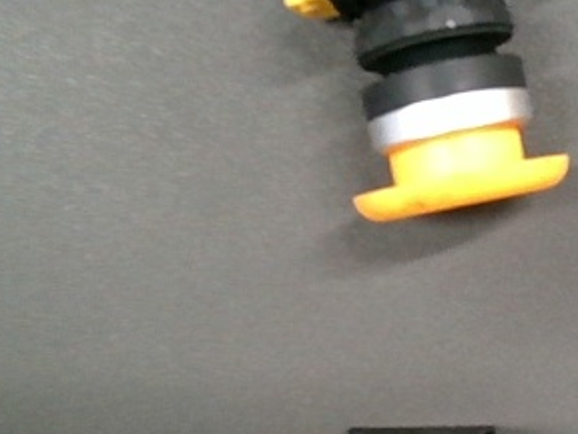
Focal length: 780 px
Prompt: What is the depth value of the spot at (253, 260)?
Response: It's roughly 165 millimeters from the lens.

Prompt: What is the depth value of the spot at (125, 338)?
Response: It's roughly 172 millimeters from the lens.

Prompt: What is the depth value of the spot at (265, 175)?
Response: It's roughly 163 millimeters from the lens.

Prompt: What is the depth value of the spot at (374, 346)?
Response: It's roughly 162 millimeters from the lens.

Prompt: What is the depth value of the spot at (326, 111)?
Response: It's roughly 159 millimeters from the lens.

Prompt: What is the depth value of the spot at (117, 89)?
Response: It's roughly 167 millimeters from the lens.

